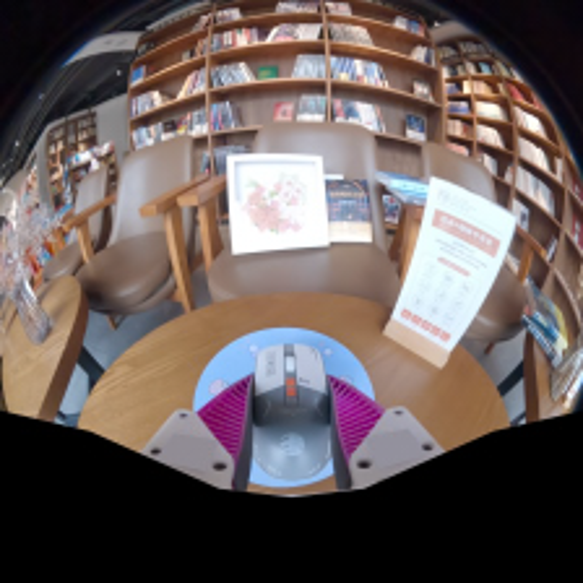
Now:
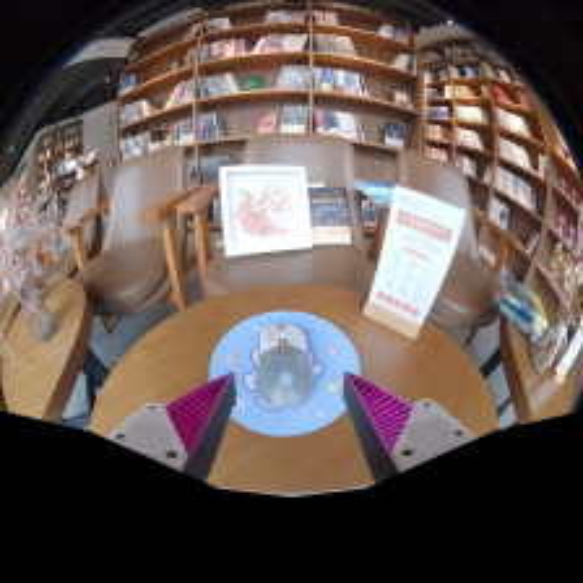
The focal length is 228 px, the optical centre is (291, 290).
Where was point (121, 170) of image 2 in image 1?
[128, 162]
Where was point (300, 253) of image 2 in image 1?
[315, 251]
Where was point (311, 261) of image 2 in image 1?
[327, 261]
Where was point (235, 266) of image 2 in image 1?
[243, 265]
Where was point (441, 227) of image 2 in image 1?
[486, 235]
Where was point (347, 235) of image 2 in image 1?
[367, 232]
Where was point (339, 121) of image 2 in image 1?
[359, 111]
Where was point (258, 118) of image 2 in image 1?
[275, 108]
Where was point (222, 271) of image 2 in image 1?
[228, 271]
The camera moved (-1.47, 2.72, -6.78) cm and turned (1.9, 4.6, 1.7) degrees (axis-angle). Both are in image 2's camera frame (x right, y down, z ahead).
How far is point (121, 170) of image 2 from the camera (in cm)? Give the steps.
Same point in image 1: (128, 162)
Lens distortion: too large to triangulate
Depth by eye ~ 74.1 cm
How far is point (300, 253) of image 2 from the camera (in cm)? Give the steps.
Same point in image 1: (315, 251)
Lens distortion: small
With the camera's turn undone = (315, 251) rotated by (-1.9, -4.6, -1.7) degrees = (295, 259)
Parallax in y = 259 - 253 = 6 px, too small to triangulate
Depth by eye ~ 71.4 cm
